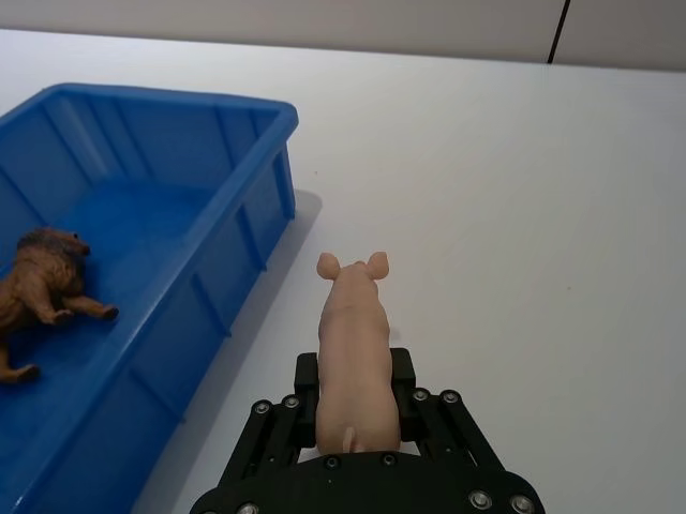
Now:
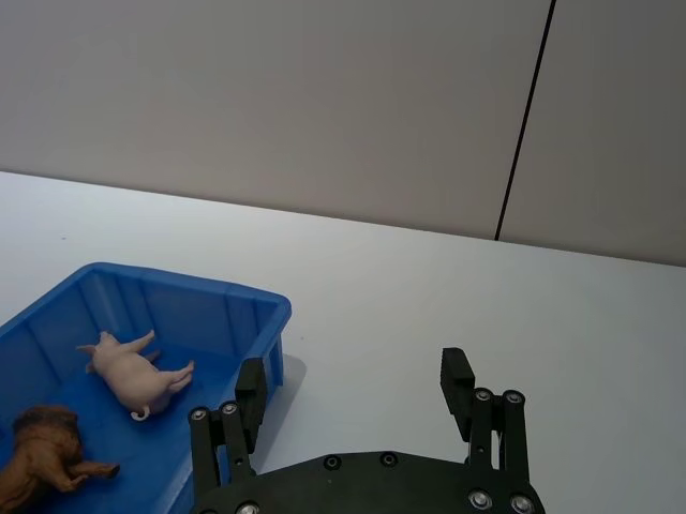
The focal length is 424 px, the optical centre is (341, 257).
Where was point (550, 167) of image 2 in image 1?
out of view
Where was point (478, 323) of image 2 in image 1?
[526, 151]
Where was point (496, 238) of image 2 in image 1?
[550, 61]
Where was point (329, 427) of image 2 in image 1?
[349, 260]
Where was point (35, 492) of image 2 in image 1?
[20, 321]
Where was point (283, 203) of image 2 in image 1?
[290, 40]
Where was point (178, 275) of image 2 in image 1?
[160, 92]
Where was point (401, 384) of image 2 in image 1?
[433, 215]
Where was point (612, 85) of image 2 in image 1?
out of view
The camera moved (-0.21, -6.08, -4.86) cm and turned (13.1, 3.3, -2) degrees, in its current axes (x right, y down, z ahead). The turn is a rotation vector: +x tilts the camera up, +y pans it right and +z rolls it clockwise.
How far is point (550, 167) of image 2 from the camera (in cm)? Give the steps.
In image 1: out of view, so can't triangulate
Depth: about 43.3 cm
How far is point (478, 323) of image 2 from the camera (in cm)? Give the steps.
In image 1: (526, 151)
Lens distortion: small
Corrected for the turn = (526, 151) rotated by (-13.1, -3.3, 2) degrees = (495, 257)
Parallax in y = 257 - 323 = -66 px
Pixels from centre = 257 - 257 = 0 px
Depth = (focal length * move down - pixels from centre * move ahead) / parallax = (424 * (-6.08) - 0 * (-4.86)) / (-66) = (-2577.92 - 0) / (-66) = -2577.92 / (-66) = 39.1 cm
